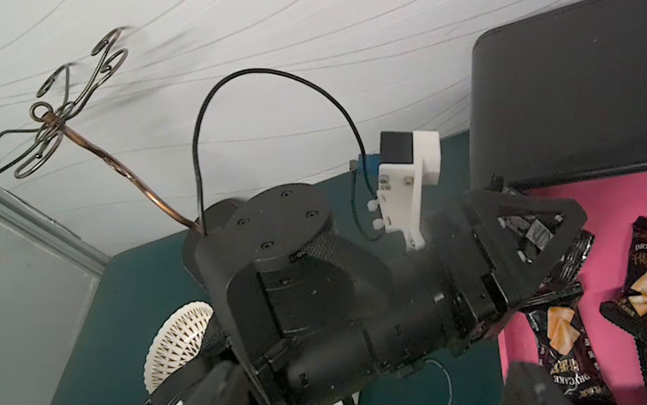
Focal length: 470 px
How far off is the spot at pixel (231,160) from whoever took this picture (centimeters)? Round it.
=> Looks like 76 cm.
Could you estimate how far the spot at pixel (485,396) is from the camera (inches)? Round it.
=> That's 19 in.
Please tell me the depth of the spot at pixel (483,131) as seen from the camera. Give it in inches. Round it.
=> About 16 in from the camera.
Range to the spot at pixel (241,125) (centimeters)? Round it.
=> The spot at pixel (241,125) sits about 71 cm away.
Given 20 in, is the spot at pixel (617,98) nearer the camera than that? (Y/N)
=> Y
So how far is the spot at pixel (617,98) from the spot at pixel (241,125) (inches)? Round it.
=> About 20 in, straight-line.
